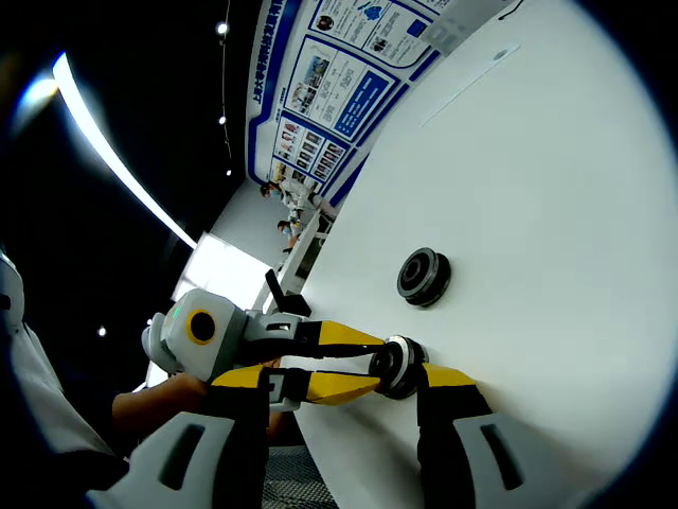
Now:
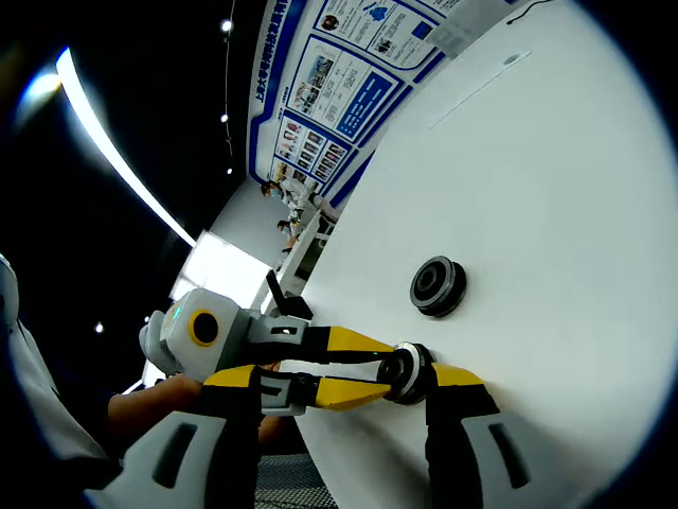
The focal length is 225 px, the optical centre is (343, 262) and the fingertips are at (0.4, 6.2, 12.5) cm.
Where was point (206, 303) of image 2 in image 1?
[202, 303]
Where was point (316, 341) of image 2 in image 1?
[308, 336]
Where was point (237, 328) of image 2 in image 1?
[234, 326]
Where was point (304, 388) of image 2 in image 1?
[296, 382]
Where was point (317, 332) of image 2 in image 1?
[309, 327]
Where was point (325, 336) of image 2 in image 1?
[317, 330]
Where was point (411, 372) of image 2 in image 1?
[401, 365]
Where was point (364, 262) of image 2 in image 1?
[359, 257]
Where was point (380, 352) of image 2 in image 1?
[370, 345]
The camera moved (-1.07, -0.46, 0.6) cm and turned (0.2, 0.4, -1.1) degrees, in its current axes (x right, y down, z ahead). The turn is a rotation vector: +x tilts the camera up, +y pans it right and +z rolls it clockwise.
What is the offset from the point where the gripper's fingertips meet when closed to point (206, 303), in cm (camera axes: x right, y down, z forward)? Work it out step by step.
In image 1: (202, 303)
Lens distortion: too large to triangulate
Depth ≈ 13.1 cm
Right of the camera ≈ -9.4 cm
Down from the camera ≈ 2.8 cm
Offset = (right, down, depth) − fingertips = (-9.4, 2.8, 13.1) − (0.4, 6.2, 12.5) = (-9.8, -3.4, 0.6) cm
Would the fingertips close on that exact spot? no
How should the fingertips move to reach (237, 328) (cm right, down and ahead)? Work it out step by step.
In image 1: (234, 326)
Lens distortion: too large to triangulate
Depth ≈ 15.1 cm
Right of the camera ≈ -8.0 cm
Down from the camera ≈ 4.9 cm
Offset = (right, down, depth) − fingertips = (-8.0, 4.9, 15.1) − (0.4, 6.2, 12.5) = (-8.4, -1.3, 2.6) cm
Would the fingertips close on that exact spot? no
